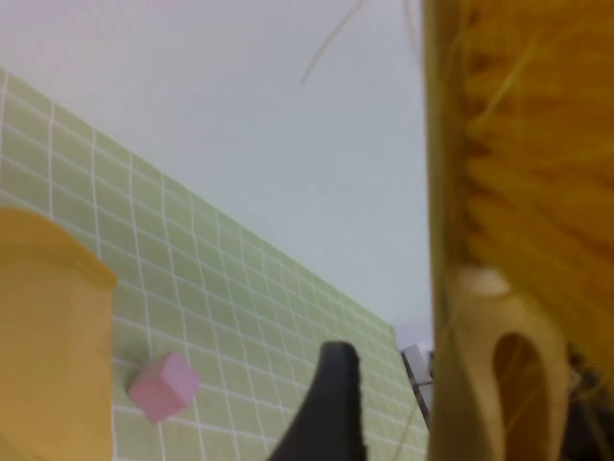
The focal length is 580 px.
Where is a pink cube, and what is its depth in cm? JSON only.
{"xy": [163, 386], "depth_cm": 43.9}
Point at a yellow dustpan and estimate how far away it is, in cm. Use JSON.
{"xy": [48, 336], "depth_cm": 40.5}
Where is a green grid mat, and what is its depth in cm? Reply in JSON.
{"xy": [221, 279], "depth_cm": 66.2}
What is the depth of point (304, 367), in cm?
72.8
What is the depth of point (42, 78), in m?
0.549
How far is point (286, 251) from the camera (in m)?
0.861
